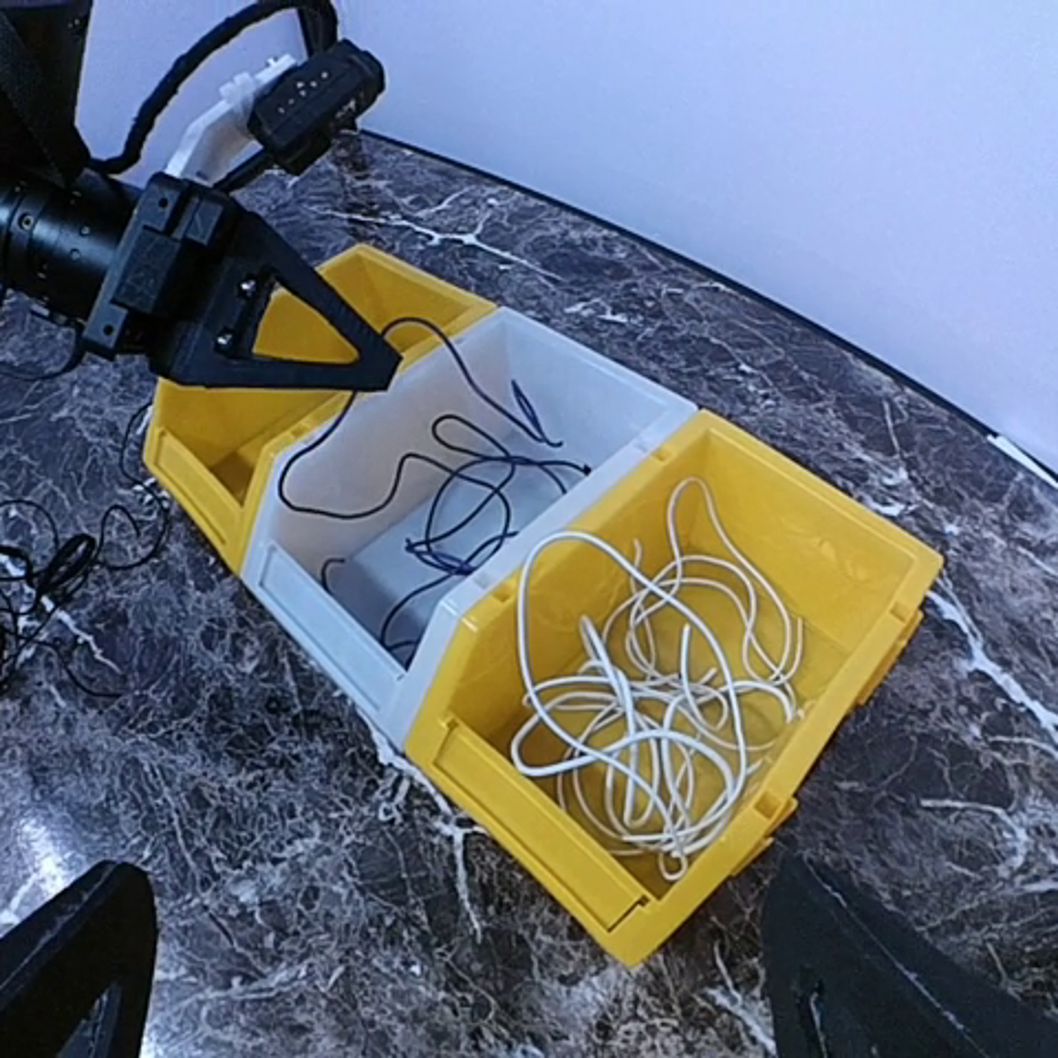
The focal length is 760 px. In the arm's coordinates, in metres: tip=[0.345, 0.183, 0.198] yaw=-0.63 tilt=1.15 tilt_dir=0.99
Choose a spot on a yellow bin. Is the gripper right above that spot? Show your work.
Yellow bin: at (840, 563)
Spot straight below the gripper: (512, 1007)
Gap right in the picture ~ 0.140 m
Gap up in the picture ~ 0.148 m
Picture right, in the arm's axes = (cos(yaw), sin(yaw)) = (cos(-0.63), sin(-0.63)) = (0.808, -0.589)
Picture up, in the arm's axes = (-sin(yaw), cos(yaw)) = (0.589, 0.808)
Move = gap right * picture right + gap up * picture up = 0.140 * (0.808, -0.589) + 0.148 * (0.589, 0.808) = (0.200, 0.037) m
Target = tip + move = (0.345, 0.183) + (0.200, 0.037) = (0.545, 0.220) m
Distance to move = sqrt(0.200**2 + 0.037**2) = 0.203 m
Lined up (within 0.02 m)? 0.203 >= 0.02, so no
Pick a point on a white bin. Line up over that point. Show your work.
White bin: at (611, 417)
Spot straight below the gripper: (512, 1007)
Gap right in the picture ~ 0.058 m
Gap up in the picture ~ 0.241 m
Picture right, in the arm's axes = (cos(yaw), sin(yaw)) = (cos(-0.63), sin(-0.63)) = (0.808, -0.589)
Picture up, in the arm's axes = (-sin(yaw), cos(yaw)) = (0.589, 0.808)
Move = gap right * picture right + gap up * picture up = 0.058 * (0.808, -0.589) + 0.241 * (0.589, 0.808) = (0.189, 0.161) m
Target = tip + move = (0.345, 0.183) + (0.189, 0.161) = (0.534, 0.344) m
Distance to move = sqrt(0.189**2 + 0.161**2) = 0.248 m
Lined up before the move (within 0.02 m)? 0.248 >= 0.02, so no
